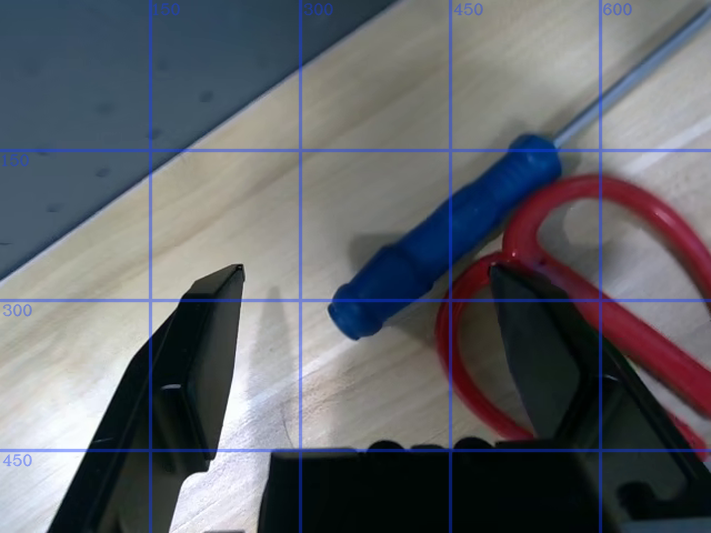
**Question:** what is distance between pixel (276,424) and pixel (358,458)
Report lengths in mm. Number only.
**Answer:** 92

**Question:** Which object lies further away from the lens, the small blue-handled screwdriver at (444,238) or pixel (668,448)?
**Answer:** small blue-handled screwdriver at (444,238)

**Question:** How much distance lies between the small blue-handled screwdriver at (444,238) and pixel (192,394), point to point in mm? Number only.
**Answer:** 85

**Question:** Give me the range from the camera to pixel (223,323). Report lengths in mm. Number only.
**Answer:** 107

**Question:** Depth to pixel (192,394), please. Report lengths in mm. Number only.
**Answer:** 80

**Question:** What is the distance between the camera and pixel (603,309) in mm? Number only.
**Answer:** 124

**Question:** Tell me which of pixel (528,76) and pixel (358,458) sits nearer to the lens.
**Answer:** pixel (358,458)

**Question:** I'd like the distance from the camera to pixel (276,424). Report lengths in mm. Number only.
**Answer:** 147

